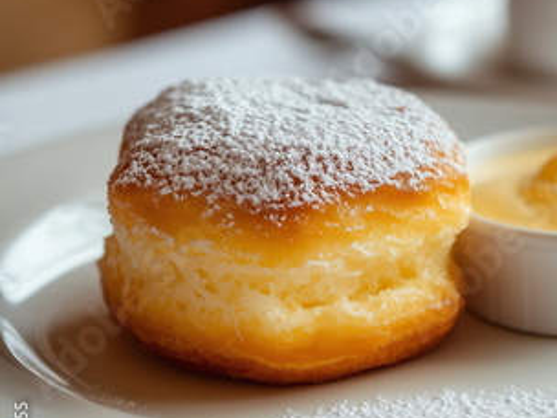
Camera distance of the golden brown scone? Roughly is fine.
385 millimeters
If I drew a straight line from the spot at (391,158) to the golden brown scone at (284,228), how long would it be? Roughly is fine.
31 millimeters
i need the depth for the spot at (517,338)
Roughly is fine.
421 millimeters
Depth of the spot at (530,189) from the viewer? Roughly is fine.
440 millimeters
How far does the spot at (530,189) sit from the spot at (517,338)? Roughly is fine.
39 millimeters
